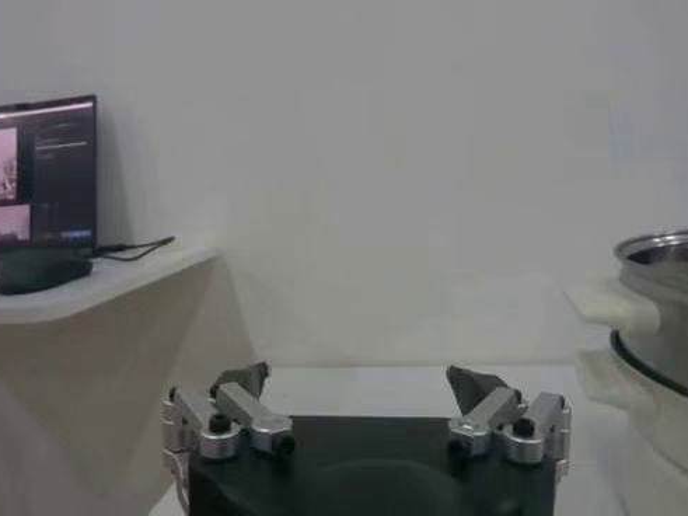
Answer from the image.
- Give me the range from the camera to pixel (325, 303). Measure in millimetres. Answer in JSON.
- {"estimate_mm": 722}
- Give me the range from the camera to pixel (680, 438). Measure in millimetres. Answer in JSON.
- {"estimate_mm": 288}
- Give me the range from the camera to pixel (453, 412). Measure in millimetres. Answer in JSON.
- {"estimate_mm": 569}
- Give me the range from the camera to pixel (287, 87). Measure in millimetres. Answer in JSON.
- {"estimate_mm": 682}
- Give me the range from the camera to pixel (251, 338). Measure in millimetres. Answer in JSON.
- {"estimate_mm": 753}
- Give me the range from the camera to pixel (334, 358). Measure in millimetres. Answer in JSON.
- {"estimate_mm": 734}
